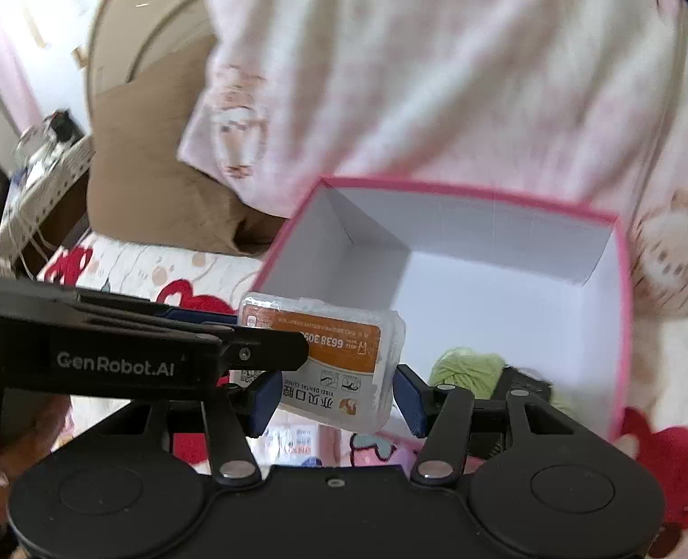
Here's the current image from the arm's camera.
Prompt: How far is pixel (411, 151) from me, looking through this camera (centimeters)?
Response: Approx. 29.3 centimeters

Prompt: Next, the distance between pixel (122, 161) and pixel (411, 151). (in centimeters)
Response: Approx. 55.1 centimeters

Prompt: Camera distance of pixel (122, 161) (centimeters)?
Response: Approx. 51.7 centimeters

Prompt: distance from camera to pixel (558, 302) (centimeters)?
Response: Approx. 28.6 centimeters

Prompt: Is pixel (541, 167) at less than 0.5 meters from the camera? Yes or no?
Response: Yes

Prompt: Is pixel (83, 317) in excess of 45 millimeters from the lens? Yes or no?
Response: Yes

